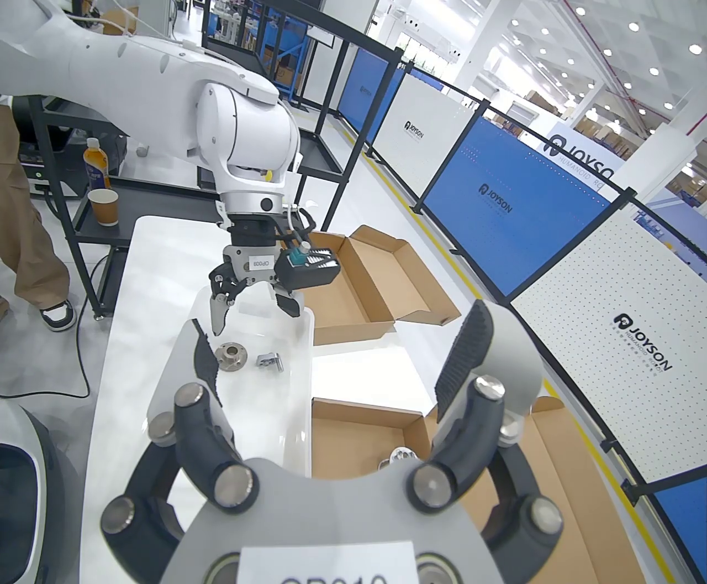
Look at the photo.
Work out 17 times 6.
102
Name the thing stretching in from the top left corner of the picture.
A white robot arm.
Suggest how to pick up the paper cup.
Grip it gently and keep it upright.
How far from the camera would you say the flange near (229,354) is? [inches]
17.7 in
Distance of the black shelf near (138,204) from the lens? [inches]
32.5 in
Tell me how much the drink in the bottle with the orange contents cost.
Can't tell from the photo.
